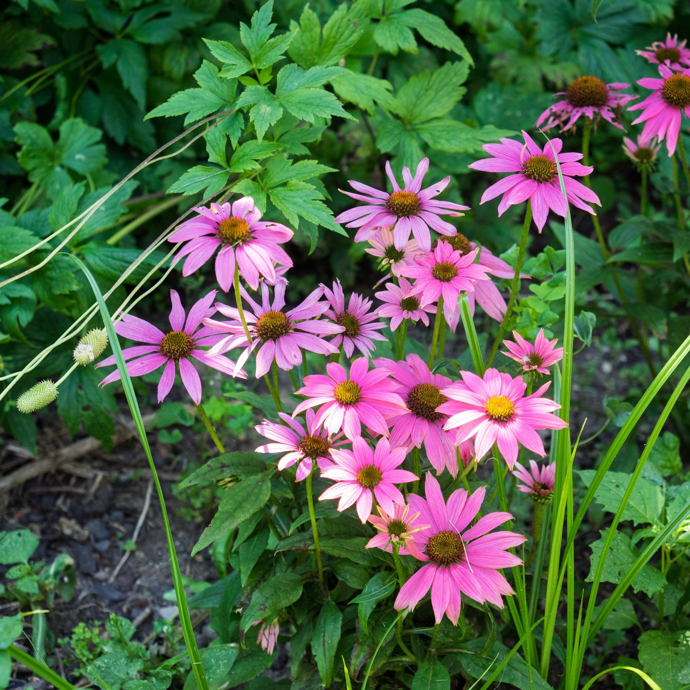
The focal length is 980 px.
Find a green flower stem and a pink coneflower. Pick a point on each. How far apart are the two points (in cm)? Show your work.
Green flower stem: at (514, 283), depth ≈ 72.8 cm
Pink coneflower: at (172, 348), depth ≈ 68.5 cm
Gap across the image ≈ 25.0 cm
Depth gap = 72.8 - 68.5 = 4.3 cm
Straight-line distance = √(gap across the image² + depth gap²) = √(25.0² + 4.3²) = 25.4 cm
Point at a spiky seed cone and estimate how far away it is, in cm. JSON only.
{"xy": [37, 396], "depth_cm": 67.5}
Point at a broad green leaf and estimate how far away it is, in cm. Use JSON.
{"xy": [638, 499], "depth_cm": 76.8}
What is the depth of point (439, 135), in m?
0.943
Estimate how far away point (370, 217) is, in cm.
70.9
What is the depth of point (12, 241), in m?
0.909
